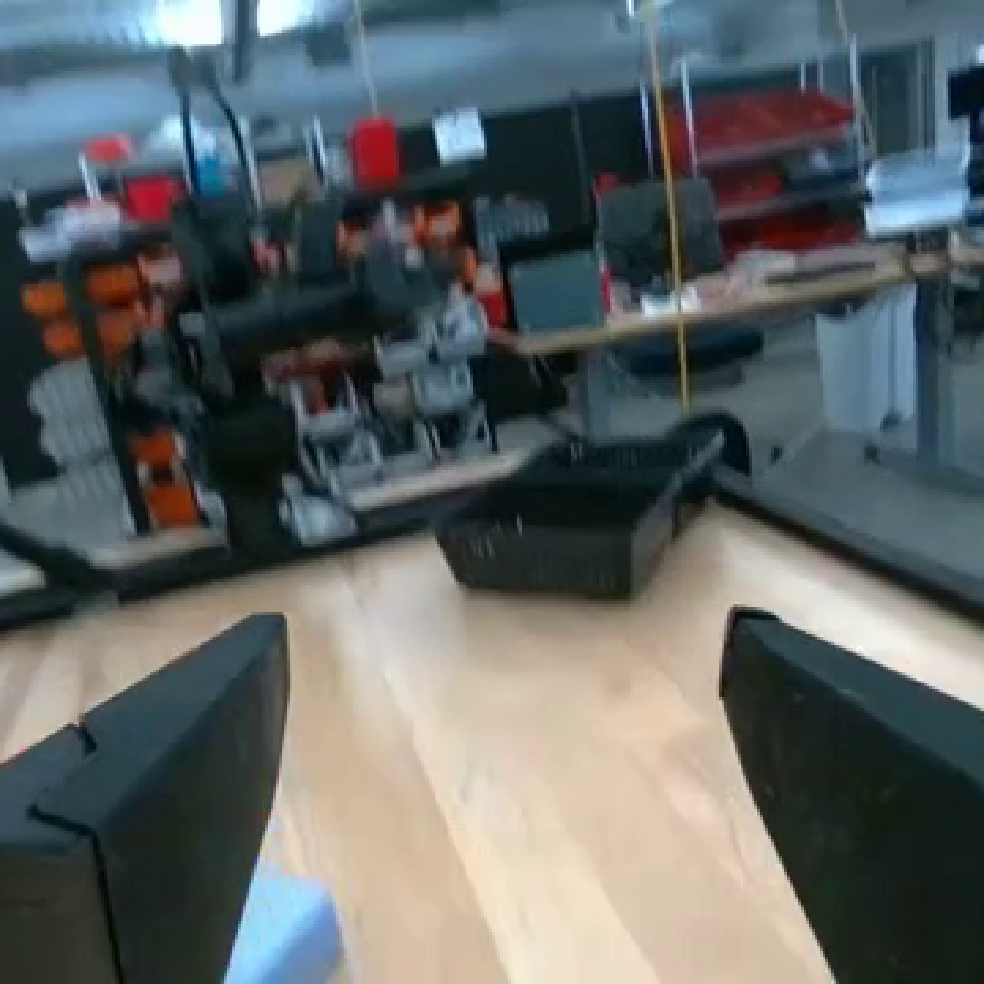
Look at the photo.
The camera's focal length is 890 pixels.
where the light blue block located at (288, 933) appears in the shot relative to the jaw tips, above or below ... below
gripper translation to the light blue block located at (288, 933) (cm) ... 5.6 left, 19.6 down, 13.9 forward
